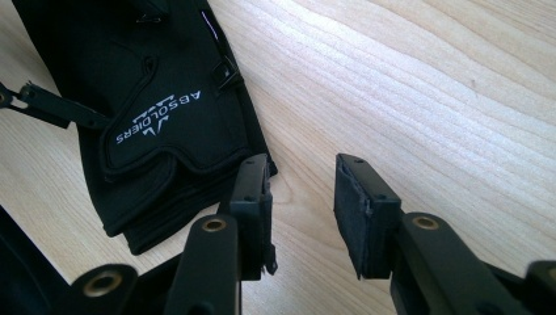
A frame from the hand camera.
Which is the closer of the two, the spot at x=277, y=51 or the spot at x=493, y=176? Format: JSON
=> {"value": "spot at x=493, y=176"}
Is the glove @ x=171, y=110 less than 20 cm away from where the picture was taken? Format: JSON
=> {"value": true}
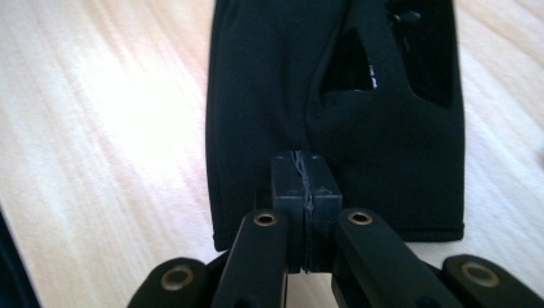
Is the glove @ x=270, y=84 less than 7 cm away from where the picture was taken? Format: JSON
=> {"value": false}
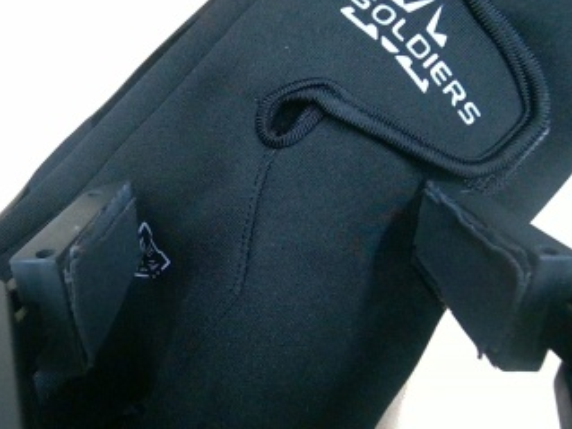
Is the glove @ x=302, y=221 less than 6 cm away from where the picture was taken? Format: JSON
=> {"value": false}
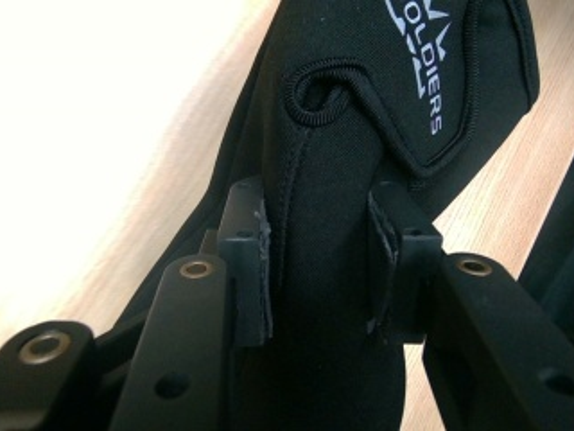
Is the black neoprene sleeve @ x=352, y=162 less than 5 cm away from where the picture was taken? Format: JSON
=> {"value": false}
